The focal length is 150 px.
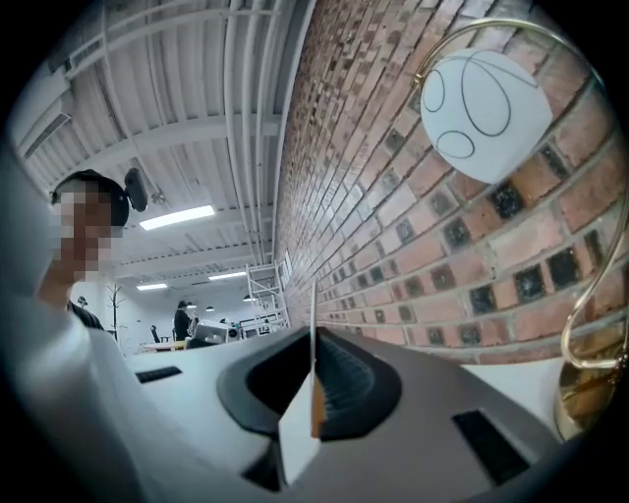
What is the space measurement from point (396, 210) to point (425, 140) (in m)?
0.162

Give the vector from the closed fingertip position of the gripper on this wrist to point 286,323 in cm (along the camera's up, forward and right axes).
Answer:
(-138.6, 259.4, -54.2)

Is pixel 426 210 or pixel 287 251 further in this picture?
pixel 287 251

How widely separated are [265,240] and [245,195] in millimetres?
1856

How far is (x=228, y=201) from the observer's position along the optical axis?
2.422 metres

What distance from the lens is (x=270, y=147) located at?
5.740 ft

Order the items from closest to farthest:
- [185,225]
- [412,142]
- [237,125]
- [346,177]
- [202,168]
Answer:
[412,142] < [346,177] < [237,125] < [202,168] < [185,225]

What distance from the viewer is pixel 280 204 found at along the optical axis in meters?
1.738

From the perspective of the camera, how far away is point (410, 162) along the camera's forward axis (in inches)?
9.99

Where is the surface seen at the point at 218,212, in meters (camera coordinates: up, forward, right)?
(0.718, 2.521, -1.841)

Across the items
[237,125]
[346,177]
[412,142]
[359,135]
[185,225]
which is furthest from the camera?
[185,225]

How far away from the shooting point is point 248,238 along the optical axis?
2.996 m

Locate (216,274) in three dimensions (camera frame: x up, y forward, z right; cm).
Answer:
(-74.7, 401.7, -297.8)

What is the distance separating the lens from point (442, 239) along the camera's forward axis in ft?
0.739

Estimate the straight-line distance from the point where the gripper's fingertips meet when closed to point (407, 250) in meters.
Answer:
0.300

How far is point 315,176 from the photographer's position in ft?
2.272

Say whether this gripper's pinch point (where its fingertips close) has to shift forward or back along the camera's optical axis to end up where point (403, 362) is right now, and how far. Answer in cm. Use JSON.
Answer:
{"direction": "back", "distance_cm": 5.0}

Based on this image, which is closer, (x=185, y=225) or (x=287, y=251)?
(x=287, y=251)

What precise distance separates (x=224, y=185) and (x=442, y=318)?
278.2 centimetres

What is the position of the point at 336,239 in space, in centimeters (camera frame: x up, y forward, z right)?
(4.5, 60.7, 9.1)

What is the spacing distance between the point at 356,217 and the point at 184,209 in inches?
86.86

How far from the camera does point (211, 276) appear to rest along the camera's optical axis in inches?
156.12

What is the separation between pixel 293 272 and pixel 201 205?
150.6 centimetres

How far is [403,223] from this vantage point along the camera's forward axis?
306 mm

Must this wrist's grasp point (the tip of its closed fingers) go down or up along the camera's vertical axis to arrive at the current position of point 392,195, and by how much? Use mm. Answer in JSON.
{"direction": "up", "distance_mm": 184}

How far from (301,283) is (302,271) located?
0.533 ft

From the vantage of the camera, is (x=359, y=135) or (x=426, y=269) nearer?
(x=426, y=269)
